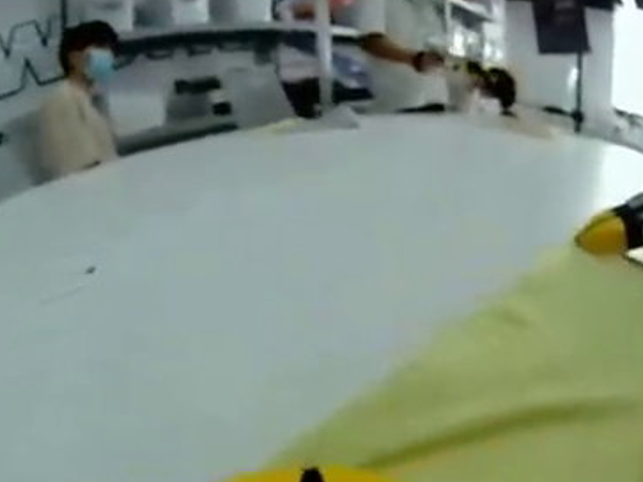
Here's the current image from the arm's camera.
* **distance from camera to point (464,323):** 19.0 cm
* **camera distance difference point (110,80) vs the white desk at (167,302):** 181.1 cm
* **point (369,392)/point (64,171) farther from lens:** point (64,171)
